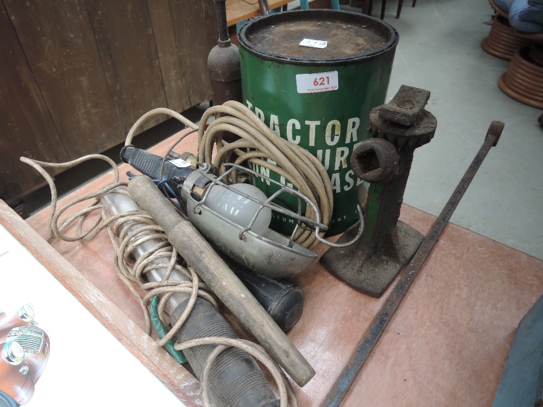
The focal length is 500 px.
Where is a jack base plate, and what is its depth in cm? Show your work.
Pixel: (371, 259)
Edge pixels: (329, 271), (423, 239)
Apparent size = sqrt((423 - 329)^2 + (271 - 239)^2) = 99 px
Real size ≈ 12.7 cm
Distance from the camera = focal length * real size / apparent size = 500 * 12.7 / 99 = 64.1 cm
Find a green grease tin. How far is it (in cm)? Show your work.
Pixel: (317, 91)
Edge pixels: (313, 10), (327, 234)
Apparent size = sqrt((327 - 313)^2 + (234 - 10)^2) = 224 px
Real size ≈ 26.6 cm
Distance from the camera = focal length * real size / apparent size = 500 * 26.6 / 224 = 59.4 cm
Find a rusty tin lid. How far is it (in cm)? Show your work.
Pixel: (318, 27)
Edge pixels: (238, 36), (397, 37)
Apparent size = sqrt((397 - 238)^2 + (37 - 36)^2) = 159 px
Real size ≈ 20.1 cm
Distance from the camera = focal length * real size / apparent size = 500 * 20.1 / 159 = 63.2 cm
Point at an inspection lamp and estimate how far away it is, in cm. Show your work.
Pixel: (234, 212)
Edge pixels: (124, 147), (314, 259)
Apparent size = sqrt((314 - 124)^2 + (259 - 147)^2) = 221 px
Real size ≈ 25.8 cm
Distance from the camera = focal length * real size / apparent size = 500 * 25.8 / 221 = 58.4 cm
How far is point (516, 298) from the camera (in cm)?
61.0
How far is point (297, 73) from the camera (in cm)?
54.6
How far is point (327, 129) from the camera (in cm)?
58.8
